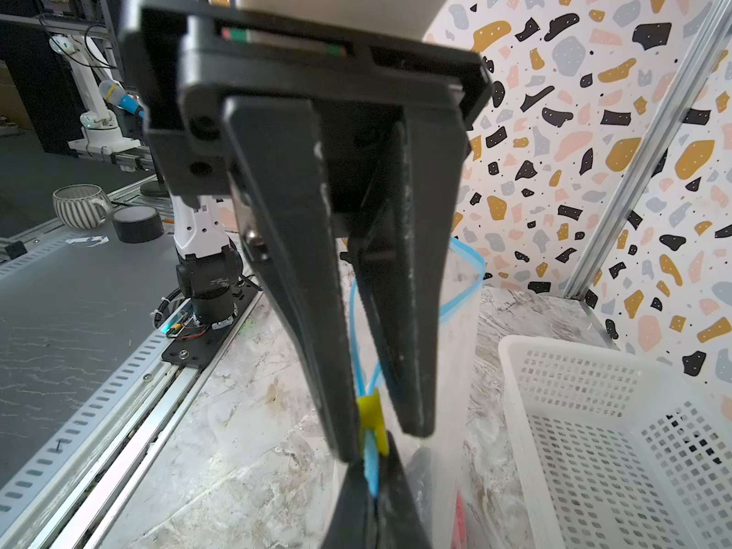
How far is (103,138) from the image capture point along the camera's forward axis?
1.123 meters

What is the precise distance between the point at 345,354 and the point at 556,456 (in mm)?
479

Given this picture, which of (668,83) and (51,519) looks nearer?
(51,519)

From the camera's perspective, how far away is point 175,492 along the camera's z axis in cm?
34.7

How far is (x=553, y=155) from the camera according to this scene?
63.6cm

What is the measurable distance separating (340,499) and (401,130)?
83 mm

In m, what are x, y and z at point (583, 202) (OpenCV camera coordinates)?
(0.484, -0.150, 0.670)

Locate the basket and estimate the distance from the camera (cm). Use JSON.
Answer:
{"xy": [631, 428], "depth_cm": 44.5}

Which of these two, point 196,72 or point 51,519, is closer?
point 196,72

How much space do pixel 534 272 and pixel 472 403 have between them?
0.440 meters

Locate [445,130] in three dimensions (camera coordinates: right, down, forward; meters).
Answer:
(0.021, -0.036, 0.081)

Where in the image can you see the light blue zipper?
(462, 301)

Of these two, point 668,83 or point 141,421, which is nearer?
point 141,421

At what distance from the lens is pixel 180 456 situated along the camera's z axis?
37.7 centimetres

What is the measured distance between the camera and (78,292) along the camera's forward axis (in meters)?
0.572

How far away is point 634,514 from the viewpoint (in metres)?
0.363

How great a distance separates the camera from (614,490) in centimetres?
38.3

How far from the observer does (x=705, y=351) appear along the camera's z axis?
0.459 metres

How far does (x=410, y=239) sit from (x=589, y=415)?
21.26 inches
